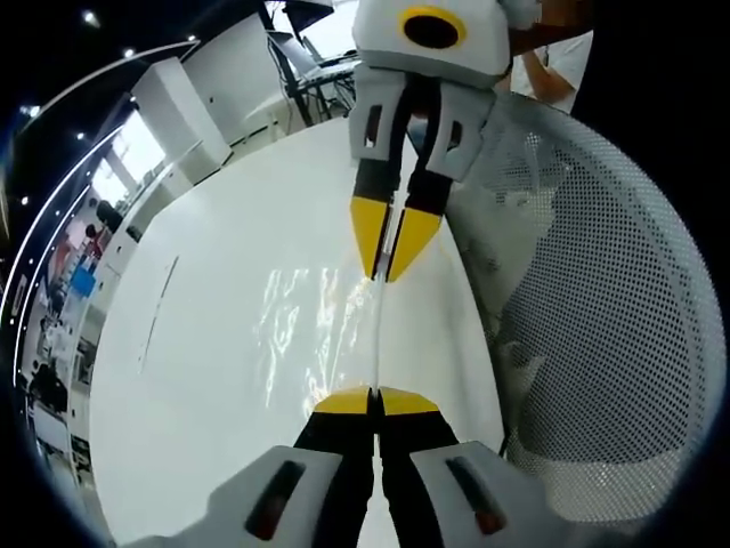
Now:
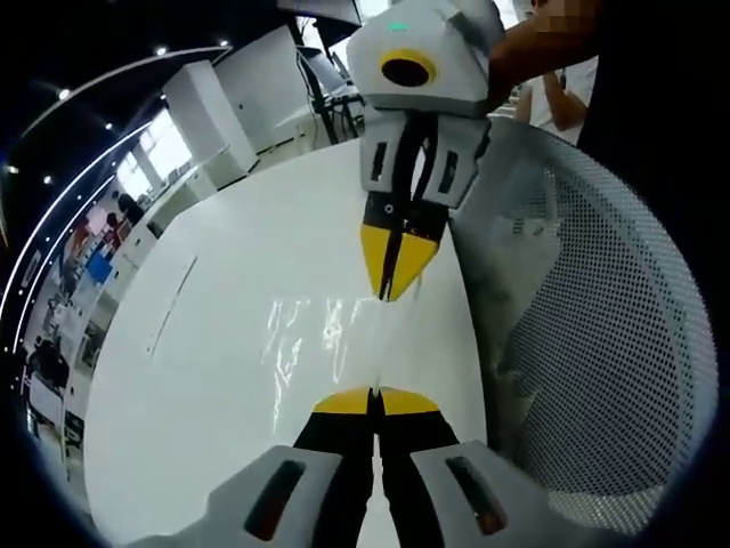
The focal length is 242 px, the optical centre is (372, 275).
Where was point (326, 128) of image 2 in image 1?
[300, 112]
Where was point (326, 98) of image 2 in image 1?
[300, 81]
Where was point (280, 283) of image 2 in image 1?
[264, 273]
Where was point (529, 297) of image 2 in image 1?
[525, 268]
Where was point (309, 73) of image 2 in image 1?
[281, 57]
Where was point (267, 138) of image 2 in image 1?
[240, 129]
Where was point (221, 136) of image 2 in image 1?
[194, 132]
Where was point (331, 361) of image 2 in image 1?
[325, 351]
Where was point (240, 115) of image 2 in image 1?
[211, 109]
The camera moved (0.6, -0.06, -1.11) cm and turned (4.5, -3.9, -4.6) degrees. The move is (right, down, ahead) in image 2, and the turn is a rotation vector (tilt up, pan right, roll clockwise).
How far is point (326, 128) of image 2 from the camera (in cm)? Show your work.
Same point in image 1: (300, 112)
Lens distortion: too large to triangulate
Depth ~ 85.1 cm
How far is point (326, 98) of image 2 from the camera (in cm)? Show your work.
Same point in image 1: (300, 81)
Lens distortion: too large to triangulate
Depth ~ 68.8 cm
